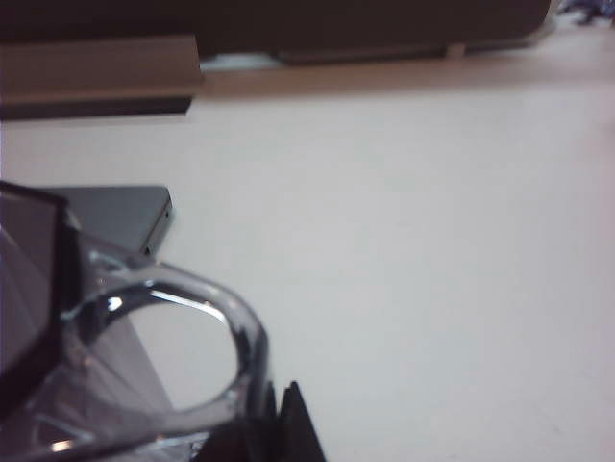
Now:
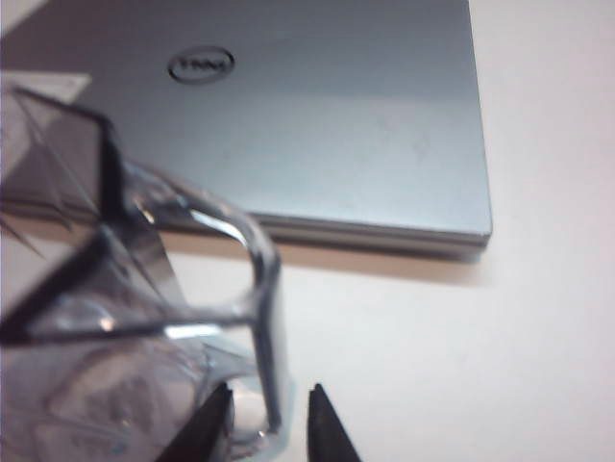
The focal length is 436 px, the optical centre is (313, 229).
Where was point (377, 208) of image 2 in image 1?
out of view
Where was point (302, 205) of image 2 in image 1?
out of view
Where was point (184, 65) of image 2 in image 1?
out of view
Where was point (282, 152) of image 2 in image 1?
out of view
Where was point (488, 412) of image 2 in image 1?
out of view
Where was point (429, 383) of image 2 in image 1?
out of view
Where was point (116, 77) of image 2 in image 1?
out of view
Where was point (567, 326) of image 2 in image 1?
out of view
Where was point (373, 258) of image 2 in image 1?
out of view
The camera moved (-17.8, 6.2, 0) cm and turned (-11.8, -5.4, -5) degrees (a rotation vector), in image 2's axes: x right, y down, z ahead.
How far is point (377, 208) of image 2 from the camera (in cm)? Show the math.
Same point in image 1: out of view, so can't triangulate
Depth ≈ 18.6 cm
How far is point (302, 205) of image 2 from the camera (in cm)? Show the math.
Same point in image 1: out of view, so can't triangulate
Depth ≈ 18.9 cm
